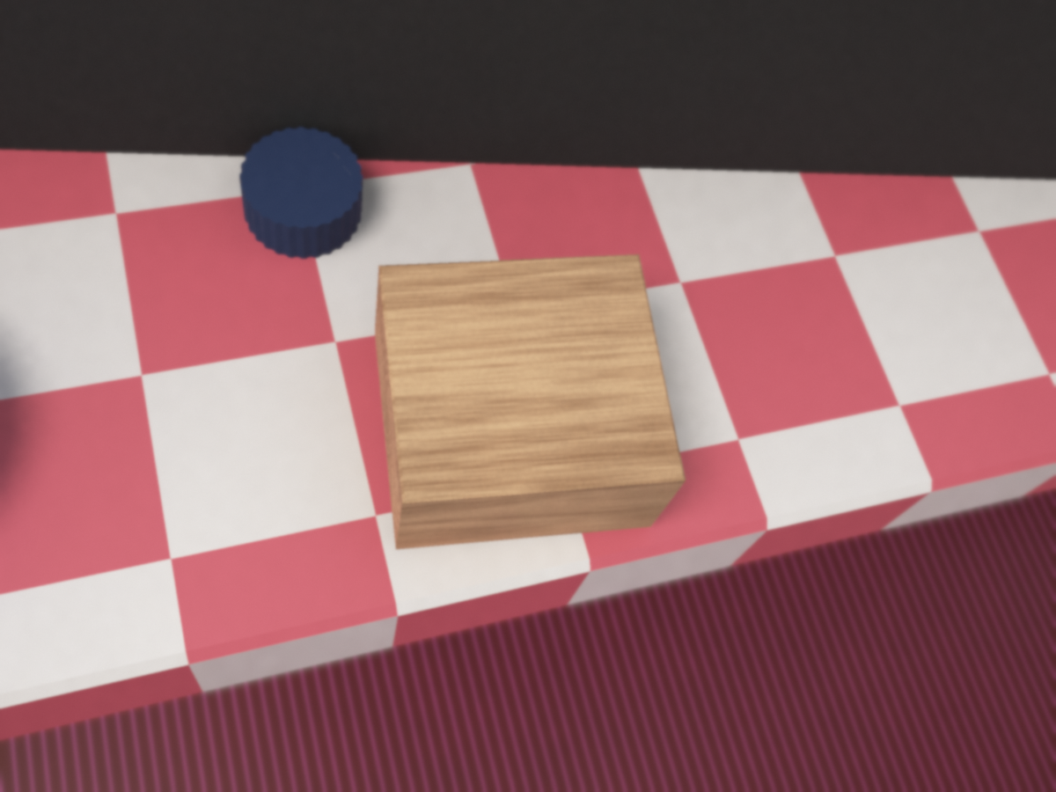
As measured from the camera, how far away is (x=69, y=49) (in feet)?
0.73

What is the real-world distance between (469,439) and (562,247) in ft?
0.23

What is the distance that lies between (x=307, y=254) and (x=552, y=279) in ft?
0.19

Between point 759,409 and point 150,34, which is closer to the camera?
point 150,34

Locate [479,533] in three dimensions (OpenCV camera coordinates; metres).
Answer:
(-0.009, 0.026, 0.220)

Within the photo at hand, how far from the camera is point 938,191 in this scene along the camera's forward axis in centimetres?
28.1

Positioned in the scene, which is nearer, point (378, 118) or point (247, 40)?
point (247, 40)

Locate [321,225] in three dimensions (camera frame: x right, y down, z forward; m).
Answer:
(-0.042, -0.035, 0.238)

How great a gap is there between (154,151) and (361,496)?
3.58 inches

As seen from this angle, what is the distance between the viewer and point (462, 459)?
0.20 metres

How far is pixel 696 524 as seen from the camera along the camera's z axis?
234 mm

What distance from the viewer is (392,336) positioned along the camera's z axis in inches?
8.34

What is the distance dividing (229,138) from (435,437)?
0.09m

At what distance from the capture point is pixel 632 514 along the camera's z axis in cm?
22.3

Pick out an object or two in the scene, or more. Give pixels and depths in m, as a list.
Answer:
- cap (302, 193): 0.240 m

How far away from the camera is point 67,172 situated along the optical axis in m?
0.25

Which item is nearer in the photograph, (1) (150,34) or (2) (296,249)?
(1) (150,34)

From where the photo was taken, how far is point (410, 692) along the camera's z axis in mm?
1030
